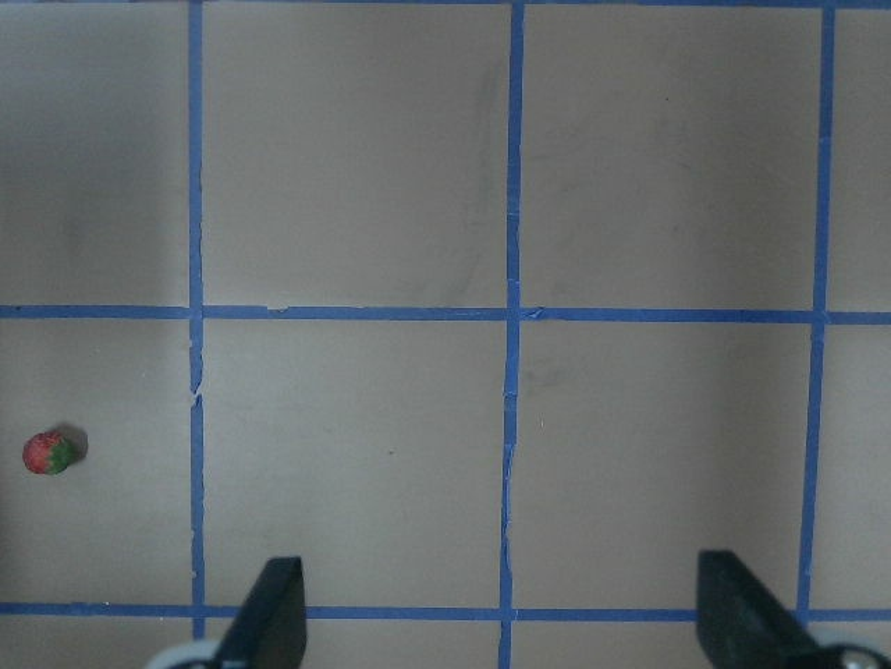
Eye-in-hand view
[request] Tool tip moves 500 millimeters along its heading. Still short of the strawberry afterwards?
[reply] no
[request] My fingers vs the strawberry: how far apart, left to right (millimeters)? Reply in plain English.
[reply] 313 millimeters to the left to line up with the strawberry.
